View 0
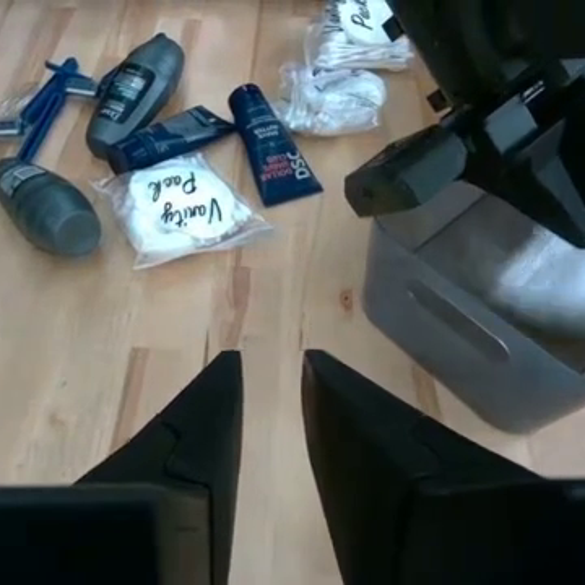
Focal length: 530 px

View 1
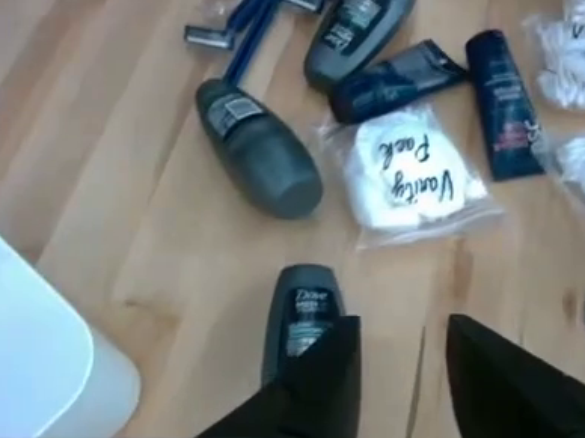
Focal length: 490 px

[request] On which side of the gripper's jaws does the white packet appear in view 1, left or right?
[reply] Right
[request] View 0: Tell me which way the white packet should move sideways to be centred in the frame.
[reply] Right
